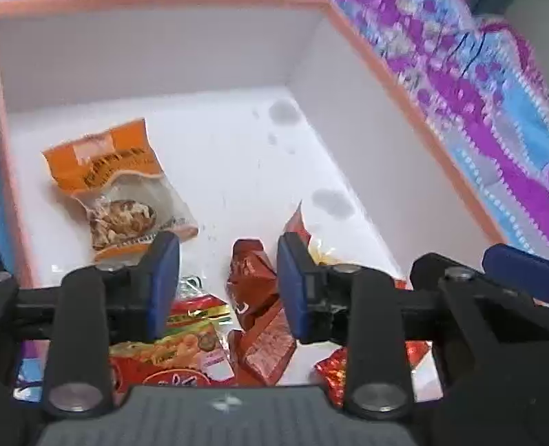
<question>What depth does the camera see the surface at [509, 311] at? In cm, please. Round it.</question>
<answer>9 centimetres.</answer>
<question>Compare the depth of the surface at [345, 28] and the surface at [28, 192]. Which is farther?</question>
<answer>The surface at [345, 28].</answer>
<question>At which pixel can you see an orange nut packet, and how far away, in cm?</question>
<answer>[120, 185], 35 centimetres</answer>
